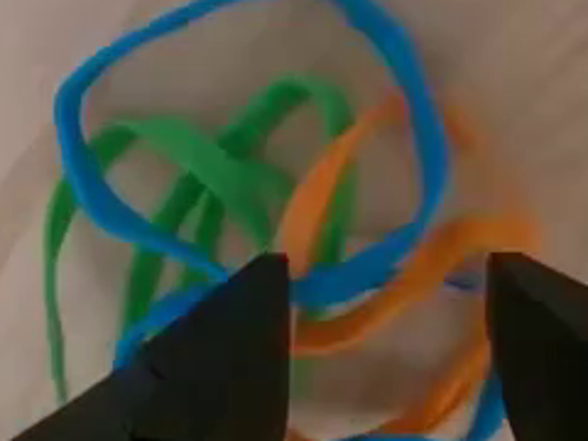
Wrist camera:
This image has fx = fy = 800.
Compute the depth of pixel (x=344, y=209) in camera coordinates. 5.3 in.
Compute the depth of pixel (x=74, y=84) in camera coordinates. 5.3 in.
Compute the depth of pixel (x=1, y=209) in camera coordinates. 5.7 in.
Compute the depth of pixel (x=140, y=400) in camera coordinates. 2.6 in.
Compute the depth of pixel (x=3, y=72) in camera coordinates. 5.3 in.
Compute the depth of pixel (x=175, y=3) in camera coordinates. 5.1 in.
